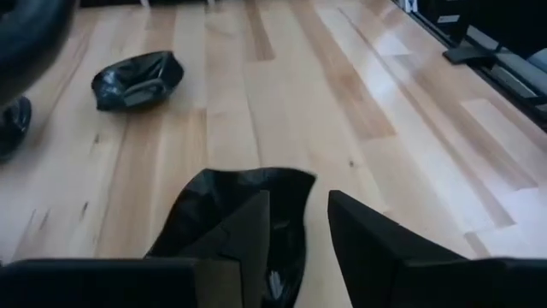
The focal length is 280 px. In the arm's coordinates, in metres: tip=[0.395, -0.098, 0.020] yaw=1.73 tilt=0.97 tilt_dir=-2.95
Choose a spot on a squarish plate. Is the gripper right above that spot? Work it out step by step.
Squarish plate: at (214, 205)
Going straight down, the gripper lands at: (298, 259)
Error right in the picture: about -0.055 m
Error up in the picture: about 0.032 m
Picture right, in the arm's axes = (cos(yaw), sin(yaw)) = (cos(1.73), sin(1.73)) = (-0.159, 0.987)
Picture up, in the arm's axes = (-sin(yaw), cos(yaw)) = (-0.987, -0.159)
Move = error right * picture right + error up * picture up = -0.055 * (-0.159, 0.987) + 0.032 * (-0.987, -0.159) = (-0.023, -0.059) m
Goal = tip + move = (0.395, -0.098) + (-0.023, -0.059) = (0.372, -0.157) m
Length of the move = sqrt((-0.023)^2 + (-0.059)^2) = 0.063 m
Lined up (within 0.02 m)? 0.063 >= 0.02, so no
